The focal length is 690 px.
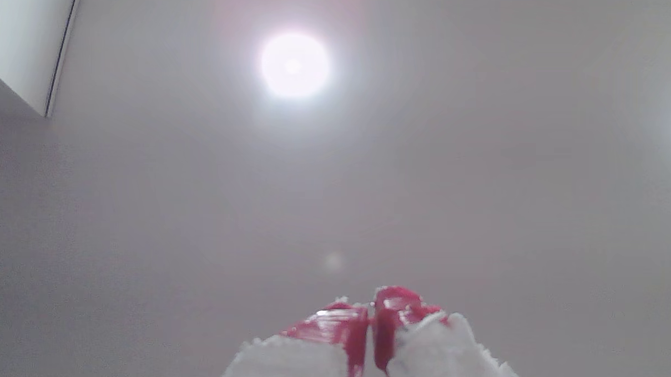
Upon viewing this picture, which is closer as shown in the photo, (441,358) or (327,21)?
(441,358)

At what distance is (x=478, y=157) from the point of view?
166.2 cm

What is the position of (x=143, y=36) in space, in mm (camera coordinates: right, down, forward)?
(-493, -392, 1679)

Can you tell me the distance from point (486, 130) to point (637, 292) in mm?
595

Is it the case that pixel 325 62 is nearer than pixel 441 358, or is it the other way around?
pixel 441 358

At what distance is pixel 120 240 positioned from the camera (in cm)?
157.2

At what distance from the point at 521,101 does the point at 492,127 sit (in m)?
0.11

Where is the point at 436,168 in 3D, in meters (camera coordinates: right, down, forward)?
(0.244, -0.049, 1.650)

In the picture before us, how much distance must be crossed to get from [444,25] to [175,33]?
699mm

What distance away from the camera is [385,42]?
5.614 feet

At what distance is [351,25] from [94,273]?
895 millimetres

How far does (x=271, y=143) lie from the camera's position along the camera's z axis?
1.64m

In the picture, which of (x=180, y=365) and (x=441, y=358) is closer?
(x=441, y=358)

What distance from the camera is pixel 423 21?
1.73 meters

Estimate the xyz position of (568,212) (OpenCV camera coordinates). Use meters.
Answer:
(0.590, 0.063, 1.647)

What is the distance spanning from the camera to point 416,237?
5.291 feet

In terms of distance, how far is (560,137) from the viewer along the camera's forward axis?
1.69 meters

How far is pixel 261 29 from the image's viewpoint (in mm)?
1700

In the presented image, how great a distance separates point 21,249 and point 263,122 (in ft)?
2.27

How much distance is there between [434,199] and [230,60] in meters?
0.61

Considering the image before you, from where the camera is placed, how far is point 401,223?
63.69 inches
